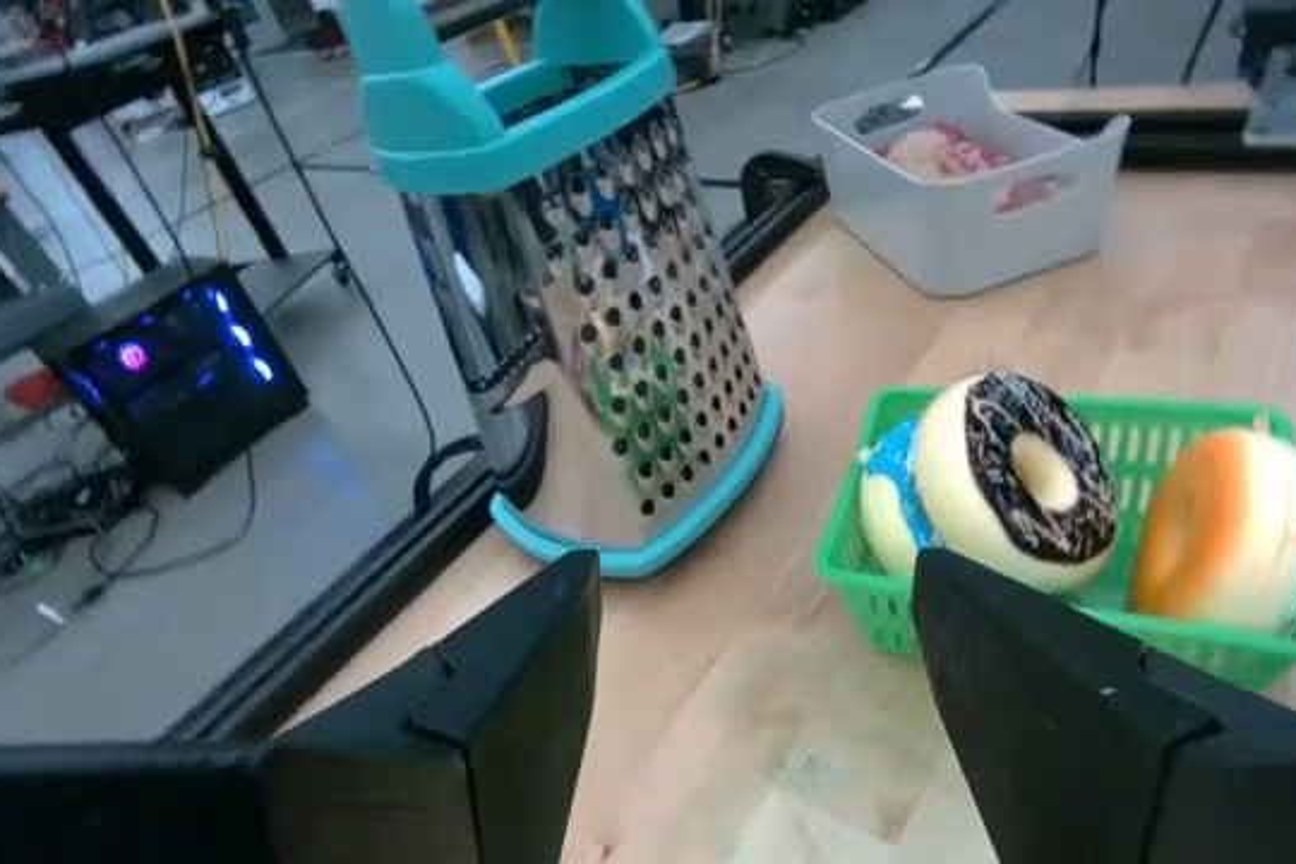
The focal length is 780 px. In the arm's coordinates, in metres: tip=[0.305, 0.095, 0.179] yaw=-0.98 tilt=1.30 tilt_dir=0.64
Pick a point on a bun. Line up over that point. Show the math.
Bun: pixel (1230, 522)
Where the gripper would land: below the image
Error right in the image: about 0.138 m
Error up in the image: about 0.096 m
Image right, in the arm's axes = (cos(yaw), sin(yaw)) = (cos(-0.98), sin(-0.98)) = (0.557, -0.830)
Image up, in the arm's axes = (-sin(yaw), cos(yaw)) = (0.830, 0.557)
Move = error right * image right + error up * image up = 0.138 * (0.557, -0.830) + 0.096 * (0.830, 0.557) = (0.157, -0.061) m
New position = tip + move = (0.305, 0.095) + (0.157, -0.061) = (0.462, 0.034) m
Length of the move = sqrt(0.157^2 + (-0.061)^2) = 0.168 m
Already lined up (within 0.02 m)? 0.168 >= 0.02, so no
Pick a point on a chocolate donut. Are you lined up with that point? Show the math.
Chocolate donut: pixel (1018, 476)
Where the gripper would land: below the image
Error right in the image: about 0.087 m
Error up in the image: about 0.130 m
Image right, in the arm's axes = (cos(yaw), sin(yaw)) = (cos(-0.98), sin(-0.98)) = (0.557, -0.830)
Image up, in the arm's axes = (-sin(yaw), cos(yaw)) = (0.830, 0.557)
Move = error right * image right + error up * image up = 0.087 * (0.557, -0.830) + 0.130 * (0.830, 0.557) = (0.156, 0.000) m
New position = tip + move = (0.305, 0.095) + (0.156, 0.000) = (0.461, 0.095) m
Length of the move = sqrt(0.156^2 + 0.000^2) = 0.156 m
Lined up (within 0.02 m)? 0.156 >= 0.02, so no
